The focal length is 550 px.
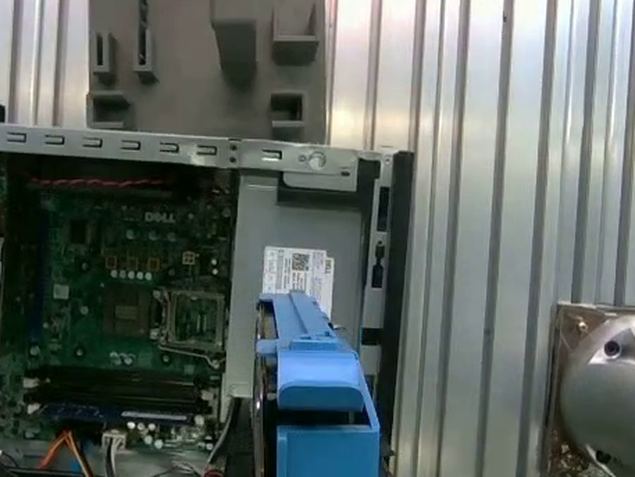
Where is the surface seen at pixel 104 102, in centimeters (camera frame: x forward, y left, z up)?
(44.4, 17.6, 11.3)

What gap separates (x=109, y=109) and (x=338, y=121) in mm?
199

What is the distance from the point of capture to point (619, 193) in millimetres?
528

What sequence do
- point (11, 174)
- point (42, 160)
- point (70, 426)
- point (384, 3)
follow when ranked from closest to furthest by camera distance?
1. point (42, 160)
2. point (11, 174)
3. point (70, 426)
4. point (384, 3)

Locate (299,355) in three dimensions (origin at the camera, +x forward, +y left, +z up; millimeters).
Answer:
(127, 4, -27)

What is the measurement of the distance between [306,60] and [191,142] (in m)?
0.208

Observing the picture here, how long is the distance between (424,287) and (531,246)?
0.105 meters

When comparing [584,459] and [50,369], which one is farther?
[584,459]

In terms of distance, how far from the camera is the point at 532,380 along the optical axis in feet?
1.707

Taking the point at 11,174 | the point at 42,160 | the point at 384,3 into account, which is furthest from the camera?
the point at 384,3

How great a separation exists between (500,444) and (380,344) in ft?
0.853

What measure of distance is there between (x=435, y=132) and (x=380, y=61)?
0.266 ft

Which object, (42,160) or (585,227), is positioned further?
(585,227)

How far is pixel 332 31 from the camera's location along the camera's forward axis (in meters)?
0.500

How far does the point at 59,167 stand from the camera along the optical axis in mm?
319

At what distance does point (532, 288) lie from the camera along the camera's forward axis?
0.520 meters

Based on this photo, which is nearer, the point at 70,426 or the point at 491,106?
the point at 70,426

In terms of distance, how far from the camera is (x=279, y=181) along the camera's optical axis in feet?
1.083

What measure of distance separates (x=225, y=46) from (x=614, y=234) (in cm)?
38.7

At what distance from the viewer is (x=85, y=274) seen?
0.458 metres

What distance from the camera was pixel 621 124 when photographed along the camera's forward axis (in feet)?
1.733

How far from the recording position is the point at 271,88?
1.595 feet

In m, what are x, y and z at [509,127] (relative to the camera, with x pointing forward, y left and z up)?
(0.517, -0.173, 0.101)
